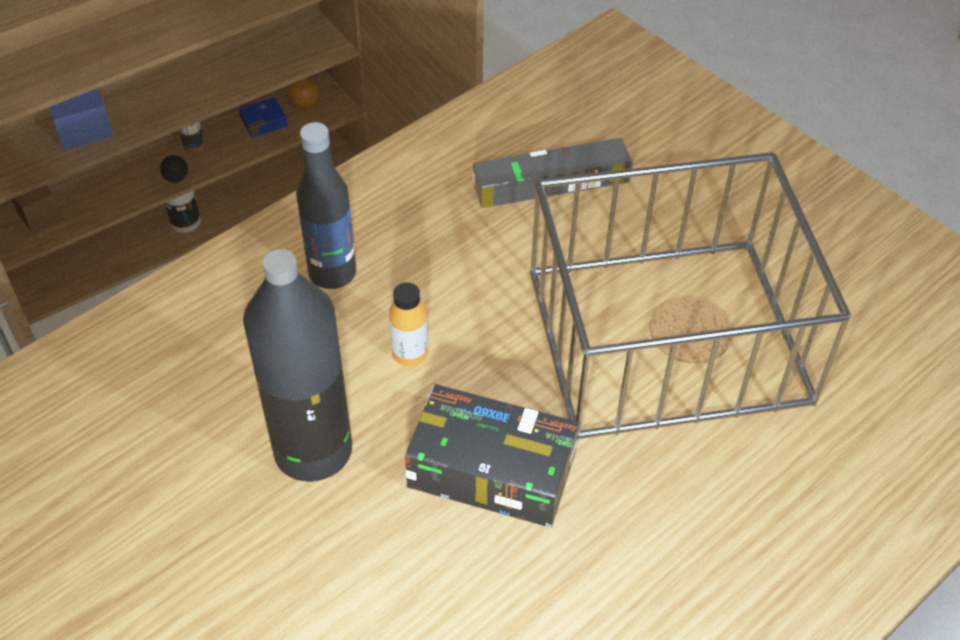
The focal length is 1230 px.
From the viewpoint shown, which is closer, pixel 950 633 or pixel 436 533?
pixel 436 533

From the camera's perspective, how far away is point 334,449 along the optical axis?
130.4 cm

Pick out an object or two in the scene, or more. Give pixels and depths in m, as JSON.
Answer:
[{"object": "box", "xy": [533, 166], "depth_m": 1.584}, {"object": "bottle", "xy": [298, 371], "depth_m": 1.177}]

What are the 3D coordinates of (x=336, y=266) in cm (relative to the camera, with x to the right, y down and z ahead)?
(-17.2, -6.4, 147.4)

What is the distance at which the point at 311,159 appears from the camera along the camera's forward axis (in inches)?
53.38

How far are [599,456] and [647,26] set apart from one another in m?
2.03

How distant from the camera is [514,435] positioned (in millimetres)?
1294

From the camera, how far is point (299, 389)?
1.20 m

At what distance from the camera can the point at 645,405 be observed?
1400 millimetres

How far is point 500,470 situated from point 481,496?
0.04 metres

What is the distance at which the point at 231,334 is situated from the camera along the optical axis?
1.46 metres

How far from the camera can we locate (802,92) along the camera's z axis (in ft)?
9.83

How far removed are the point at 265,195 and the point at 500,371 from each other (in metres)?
1.45

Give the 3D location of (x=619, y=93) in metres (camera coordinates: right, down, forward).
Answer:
(0.197, -0.320, 1.734)

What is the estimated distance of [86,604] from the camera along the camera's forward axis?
1.24 metres

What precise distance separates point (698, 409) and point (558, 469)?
0.642 feet

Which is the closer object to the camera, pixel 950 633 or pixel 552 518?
pixel 552 518

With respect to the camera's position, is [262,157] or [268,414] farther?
[262,157]
